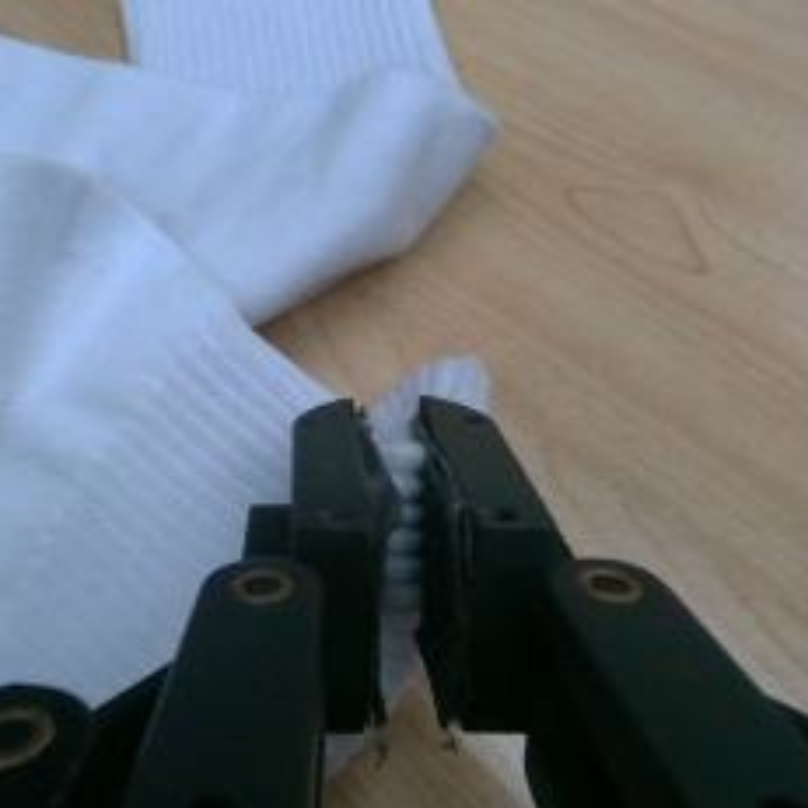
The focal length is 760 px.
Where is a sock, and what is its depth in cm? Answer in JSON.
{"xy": [292, 183], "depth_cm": 13.6}
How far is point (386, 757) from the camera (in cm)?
11.2
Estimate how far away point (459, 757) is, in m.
0.111
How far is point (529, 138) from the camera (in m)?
0.160
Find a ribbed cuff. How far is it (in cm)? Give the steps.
Pixel: (246, 43)
Endpoints: (131, 45), (442, 45)
Size in the image = 442 - 131 = 311 px
Real size: about 7.0 cm
Depth = focal length * real size / size in the image = 760 * 7.0 / 311 = 17.1 cm
